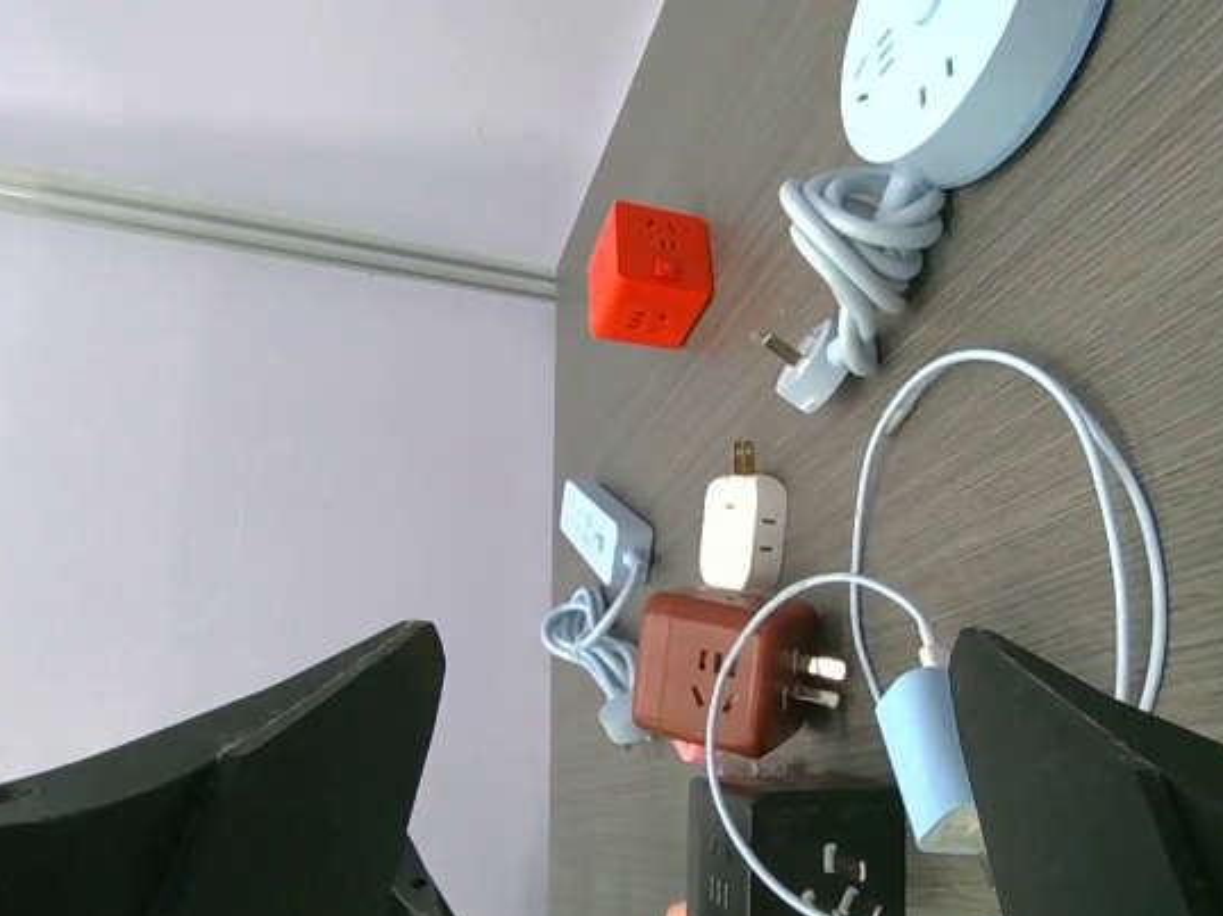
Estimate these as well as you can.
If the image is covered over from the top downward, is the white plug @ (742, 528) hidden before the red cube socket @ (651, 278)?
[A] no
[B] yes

A

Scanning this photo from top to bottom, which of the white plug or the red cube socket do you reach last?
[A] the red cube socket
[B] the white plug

B

